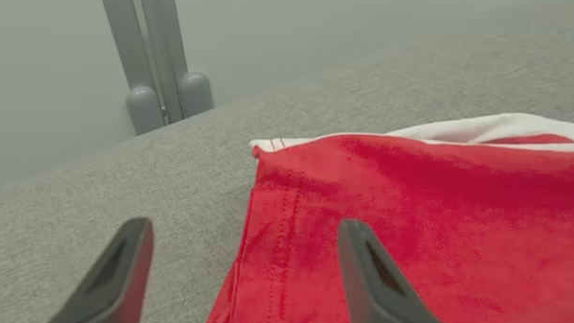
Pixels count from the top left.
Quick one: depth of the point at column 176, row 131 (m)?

about 0.295 m

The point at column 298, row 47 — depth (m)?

about 0.662 m

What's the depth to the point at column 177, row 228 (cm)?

about 21.8 cm

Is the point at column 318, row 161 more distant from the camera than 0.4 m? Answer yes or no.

no

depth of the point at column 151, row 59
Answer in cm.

about 56.3 cm

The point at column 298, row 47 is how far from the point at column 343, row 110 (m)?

about 0.386 m

